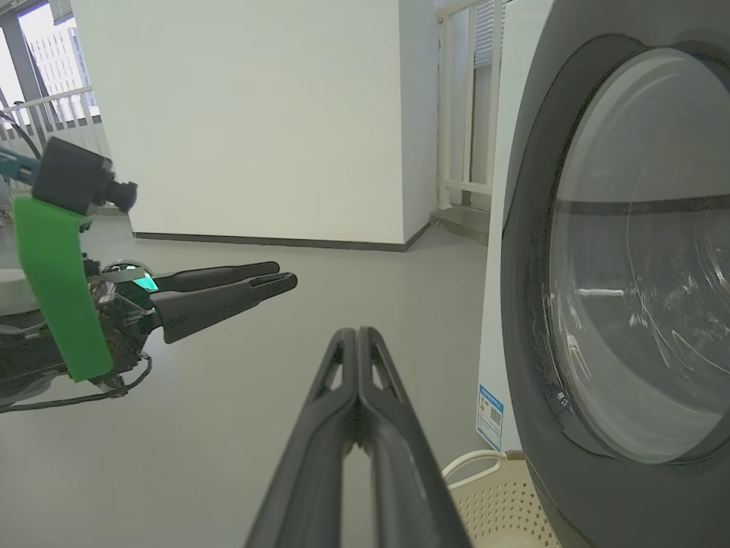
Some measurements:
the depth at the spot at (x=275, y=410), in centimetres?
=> Around 79.4 centimetres.
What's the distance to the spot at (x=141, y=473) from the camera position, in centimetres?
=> Depth: 64.8 centimetres.
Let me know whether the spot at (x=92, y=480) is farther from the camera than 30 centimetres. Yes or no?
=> Yes
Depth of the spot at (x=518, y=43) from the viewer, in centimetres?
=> It's roughly 43.6 centimetres from the lens.
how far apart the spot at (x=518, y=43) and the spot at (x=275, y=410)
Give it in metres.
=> That's roughly 0.746 metres.
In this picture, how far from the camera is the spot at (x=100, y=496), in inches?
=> Close to 24.2 inches.
